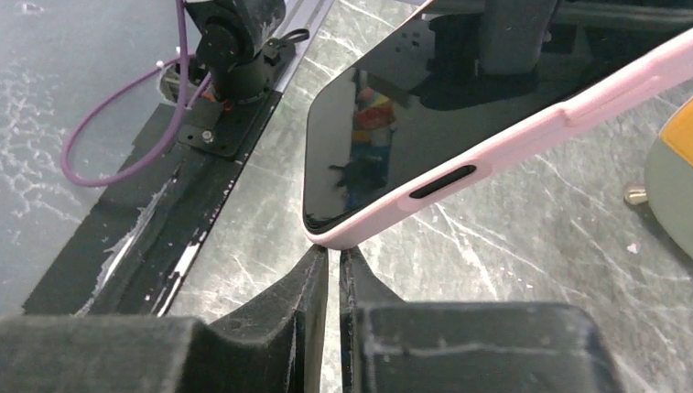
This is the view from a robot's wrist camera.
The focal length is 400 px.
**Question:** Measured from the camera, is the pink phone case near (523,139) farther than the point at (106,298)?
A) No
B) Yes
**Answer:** A)

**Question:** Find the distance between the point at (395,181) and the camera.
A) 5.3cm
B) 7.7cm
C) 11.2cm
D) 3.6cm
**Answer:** C)

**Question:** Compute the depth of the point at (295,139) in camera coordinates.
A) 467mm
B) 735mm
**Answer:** A)

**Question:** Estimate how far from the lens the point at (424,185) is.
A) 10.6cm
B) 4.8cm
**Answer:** A)

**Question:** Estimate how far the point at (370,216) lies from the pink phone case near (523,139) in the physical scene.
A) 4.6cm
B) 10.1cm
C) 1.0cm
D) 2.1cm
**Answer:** A)

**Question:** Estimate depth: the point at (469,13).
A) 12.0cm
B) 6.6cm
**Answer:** A)

